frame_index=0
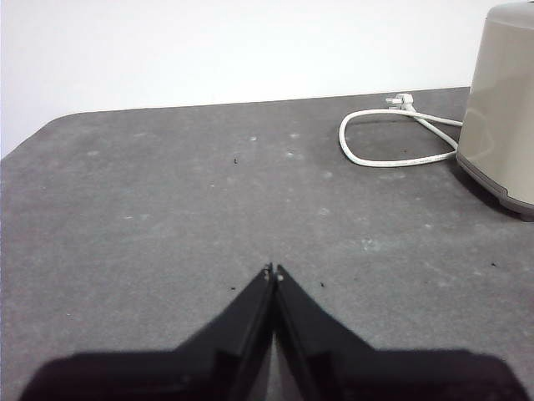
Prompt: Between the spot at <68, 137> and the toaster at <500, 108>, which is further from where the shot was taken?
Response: The spot at <68, 137>.

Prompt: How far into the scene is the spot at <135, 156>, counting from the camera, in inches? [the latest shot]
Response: Around 22 in.

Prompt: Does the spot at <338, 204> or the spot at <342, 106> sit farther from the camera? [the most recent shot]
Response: The spot at <342, 106>.

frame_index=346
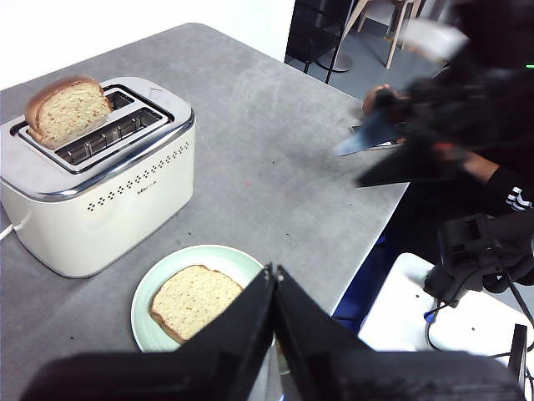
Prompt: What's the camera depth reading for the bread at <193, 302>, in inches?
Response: Around 21 in.

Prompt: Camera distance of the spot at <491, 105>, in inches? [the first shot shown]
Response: Around 15 in.

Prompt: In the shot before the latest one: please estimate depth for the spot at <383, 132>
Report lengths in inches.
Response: Around 23 in.

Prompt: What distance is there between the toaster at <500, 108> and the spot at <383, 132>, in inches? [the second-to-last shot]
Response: Around 9 in.

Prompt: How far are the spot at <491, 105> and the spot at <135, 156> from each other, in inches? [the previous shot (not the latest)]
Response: Around 18 in.

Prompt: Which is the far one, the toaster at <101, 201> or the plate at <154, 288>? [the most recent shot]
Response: The plate.

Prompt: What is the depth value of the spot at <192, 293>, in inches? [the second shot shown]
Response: Around 21 in.

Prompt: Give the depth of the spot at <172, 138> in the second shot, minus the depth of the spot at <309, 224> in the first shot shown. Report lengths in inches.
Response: 5 in.

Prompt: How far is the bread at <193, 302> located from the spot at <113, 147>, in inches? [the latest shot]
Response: Around 9 in.

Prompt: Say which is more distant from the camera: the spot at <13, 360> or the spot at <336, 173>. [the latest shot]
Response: The spot at <336, 173>.

